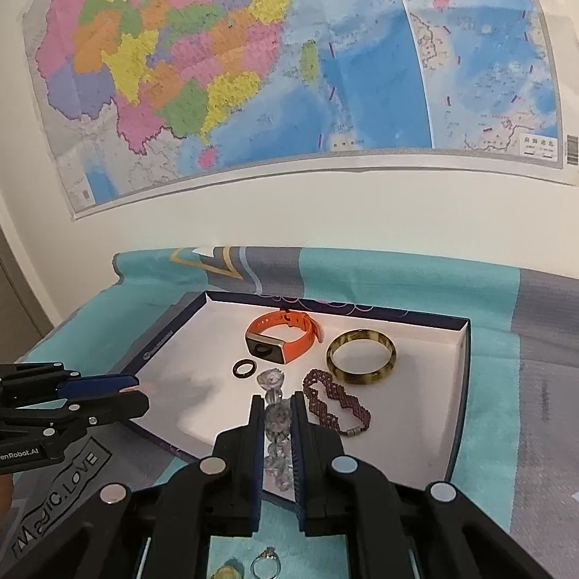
If you cropped inward from the left edge of this photo, which would be cut off first, the large map at (169, 76) or the orange watch at (265, 347)?

The large map.

Turn this picture upside down. Is the large map at (169, 76) then on the right or left of the orange watch at (265, 347)?

Right.

